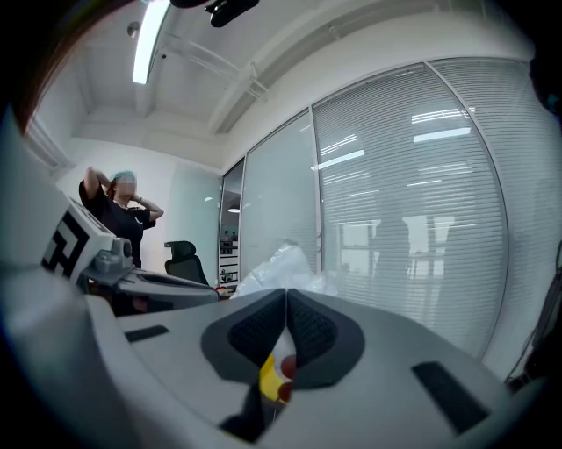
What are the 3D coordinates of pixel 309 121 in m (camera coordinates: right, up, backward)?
(0.228, 0.924, -1.023)

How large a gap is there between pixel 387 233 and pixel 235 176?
2.265 meters

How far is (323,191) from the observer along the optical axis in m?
0.881

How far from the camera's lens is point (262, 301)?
8.1cm

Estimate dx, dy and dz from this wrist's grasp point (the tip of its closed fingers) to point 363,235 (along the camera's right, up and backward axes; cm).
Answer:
(44.9, -2.0, -57.2)

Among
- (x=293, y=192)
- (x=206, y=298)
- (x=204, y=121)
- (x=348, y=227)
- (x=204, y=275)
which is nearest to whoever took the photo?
(x=206, y=298)

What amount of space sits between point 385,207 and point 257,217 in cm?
113.4

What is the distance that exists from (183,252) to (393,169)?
1.663m

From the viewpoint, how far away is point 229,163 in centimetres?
215.5

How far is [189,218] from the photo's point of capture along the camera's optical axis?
6.197ft

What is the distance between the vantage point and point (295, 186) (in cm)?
106.0

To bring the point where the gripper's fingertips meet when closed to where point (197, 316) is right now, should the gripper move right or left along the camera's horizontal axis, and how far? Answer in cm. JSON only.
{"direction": "left", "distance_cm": 3.9}

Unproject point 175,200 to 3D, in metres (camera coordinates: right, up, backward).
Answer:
(-1.727, 0.351, -1.728)

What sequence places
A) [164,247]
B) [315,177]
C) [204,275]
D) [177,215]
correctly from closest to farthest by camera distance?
[315,177] < [204,275] < [164,247] < [177,215]

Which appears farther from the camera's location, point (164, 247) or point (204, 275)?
point (164, 247)

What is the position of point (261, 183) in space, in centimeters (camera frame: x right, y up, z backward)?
(-25.4, 42.7, -140.5)

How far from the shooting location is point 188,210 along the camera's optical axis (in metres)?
1.883

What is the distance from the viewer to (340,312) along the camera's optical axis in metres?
0.063

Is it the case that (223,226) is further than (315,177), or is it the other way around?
(223,226)

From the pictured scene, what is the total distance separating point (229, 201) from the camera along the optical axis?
2.431 metres

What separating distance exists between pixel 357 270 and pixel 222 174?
2.623m

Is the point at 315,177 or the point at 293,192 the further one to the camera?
the point at 293,192

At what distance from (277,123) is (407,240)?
1669 mm

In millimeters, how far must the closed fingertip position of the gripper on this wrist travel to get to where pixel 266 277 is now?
24

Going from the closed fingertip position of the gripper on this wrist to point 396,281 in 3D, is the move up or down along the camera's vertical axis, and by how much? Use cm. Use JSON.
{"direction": "down", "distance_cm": 25.0}

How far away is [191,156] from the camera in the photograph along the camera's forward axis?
2028 mm

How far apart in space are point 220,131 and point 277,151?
2192 millimetres
